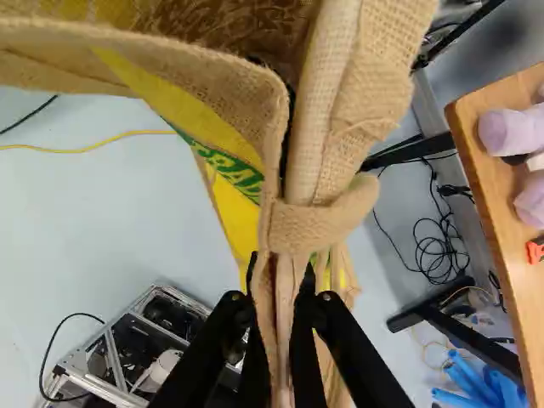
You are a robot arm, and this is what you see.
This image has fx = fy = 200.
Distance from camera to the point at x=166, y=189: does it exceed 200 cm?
no
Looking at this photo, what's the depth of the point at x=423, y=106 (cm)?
102.0 cm.
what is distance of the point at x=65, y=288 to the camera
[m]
Around 0.898 m.
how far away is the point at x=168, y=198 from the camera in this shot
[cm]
Looks like 93.9 cm.
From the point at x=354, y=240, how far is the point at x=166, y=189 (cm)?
Looks like 96.2 cm.
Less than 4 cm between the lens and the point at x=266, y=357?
no
